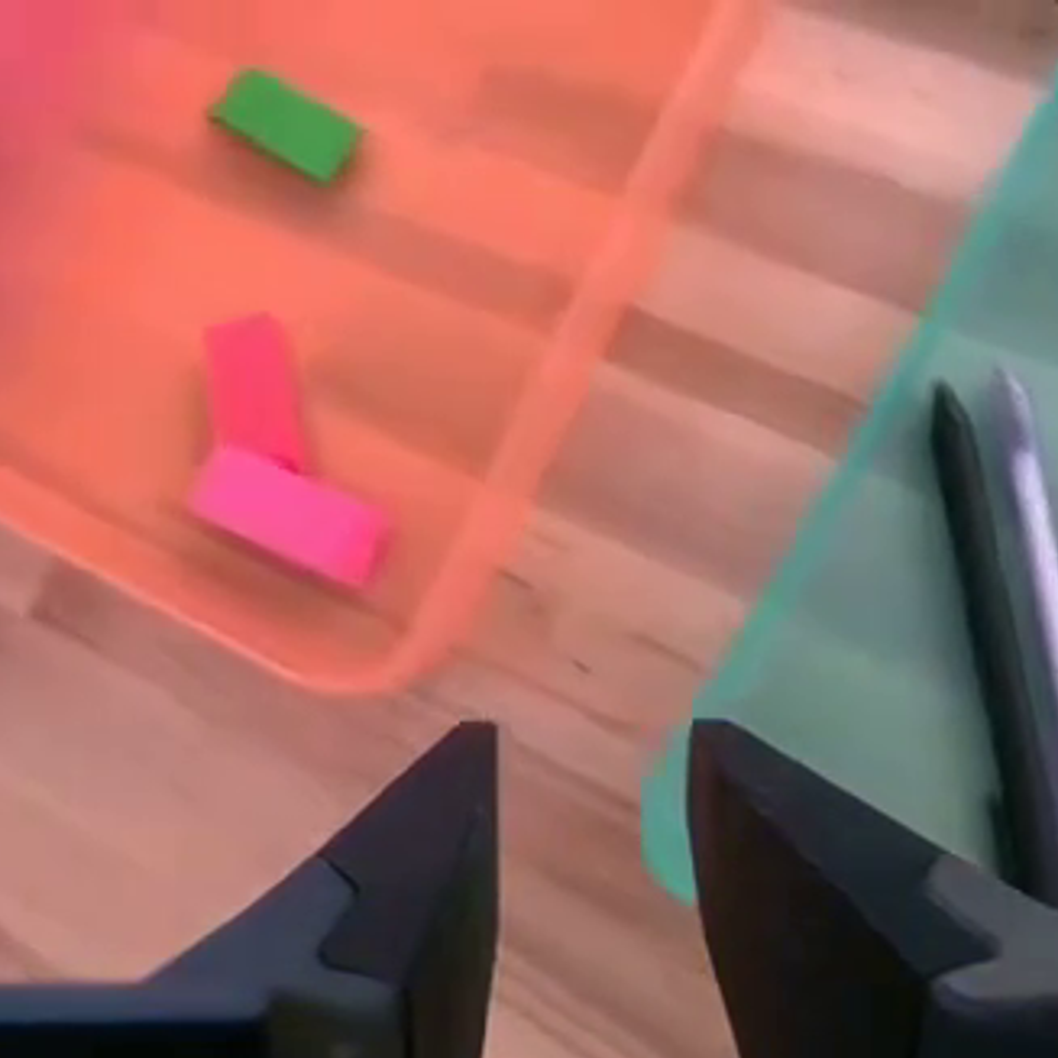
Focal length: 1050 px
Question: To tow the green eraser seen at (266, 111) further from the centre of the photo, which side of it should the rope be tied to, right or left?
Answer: left

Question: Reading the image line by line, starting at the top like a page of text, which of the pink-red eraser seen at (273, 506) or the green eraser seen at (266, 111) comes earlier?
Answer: the green eraser

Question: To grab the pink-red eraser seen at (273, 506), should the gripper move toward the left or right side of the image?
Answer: left

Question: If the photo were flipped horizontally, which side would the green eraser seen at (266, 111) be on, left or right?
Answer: right

